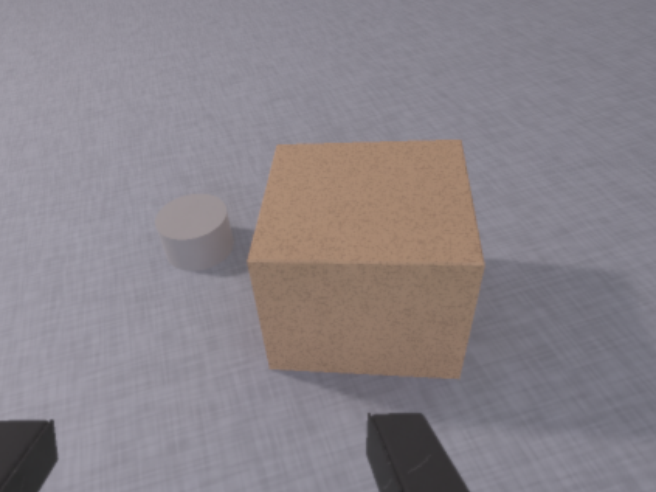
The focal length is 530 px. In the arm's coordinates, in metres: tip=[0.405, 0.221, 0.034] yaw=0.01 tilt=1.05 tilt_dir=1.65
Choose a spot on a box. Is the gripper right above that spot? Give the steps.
Box: pixel (368, 258)
Going straight down, the gripper lands: below the picture
Offset right in the picture ≈ 0.046 m
Offset up in the picture ≈ 0.079 m
Picture right, in the arm's axes = (cos(yaw), sin(yaw)) = (cos(0.01), sin(0.01)) = (1.000, 0.010)
Picture up, in the arm's axes = (-sin(yaw), cos(yaw)) = (-0.010, 1.000)
Move = offset right × picture right + offset up × picture up = 0.046 × (1.000, 0.010) + 0.079 × (-0.010, 1.000) = (0.045, 0.079) m
Goal = tip + move = (0.405, 0.221) + (0.045, 0.079) = (0.450, 0.300) m
Distance to move = √(0.045² + 0.079²) = 0.091 m
Lined up (within 0.02 m)? 0.091 ≥ 0.02, so no
